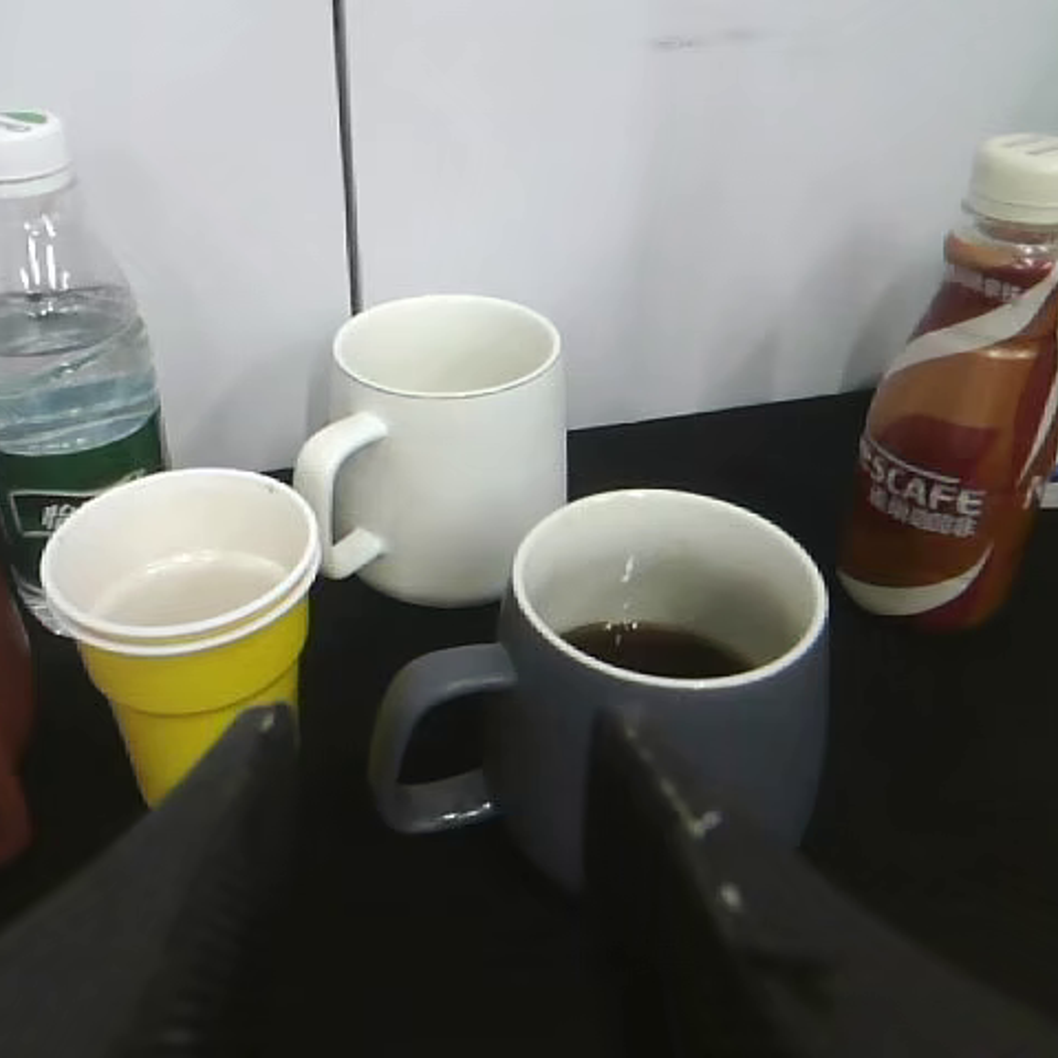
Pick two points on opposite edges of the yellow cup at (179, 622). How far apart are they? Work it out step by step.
True span ≈ 6.6 cm
Edge pixels: (86, 669), (317, 555)
Apparent span = √((317 − 86)² + (669 − 555)²) = 258 px
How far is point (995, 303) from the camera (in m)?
0.32
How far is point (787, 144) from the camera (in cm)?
44.8
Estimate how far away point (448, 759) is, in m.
0.33
